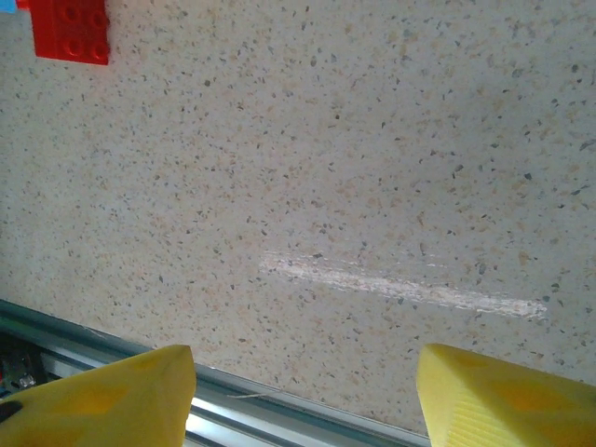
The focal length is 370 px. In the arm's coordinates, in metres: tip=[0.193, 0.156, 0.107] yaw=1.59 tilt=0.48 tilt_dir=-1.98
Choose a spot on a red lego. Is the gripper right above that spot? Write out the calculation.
Red lego: at (69, 27)
Spot straight below the gripper: (389, 249)
Offset right in the picture: about -0.173 m
Offset up in the picture: about 0.113 m
Picture right, in the arm's axes = (cos(yaw), sin(yaw)) = (cos(1.59), sin(1.59)) = (-0.019, 1.000)
Picture up, in the arm's axes = (-sin(yaw), cos(yaw)) = (-1.000, -0.019)
Move = offset right * picture right + offset up * picture up = -0.173 * (-0.019, 1.000) + 0.113 * (-1.000, -0.019) = (-0.110, -0.175) m
Goal = tip + move = (0.193, 0.156) + (-0.110, -0.175) = (0.083, -0.019) m
Distance to move = sqrt((-0.110)^2 + (-0.175)^2) = 0.207 m
Lined up (within 0.02 m)? 0.207 >= 0.02, so no
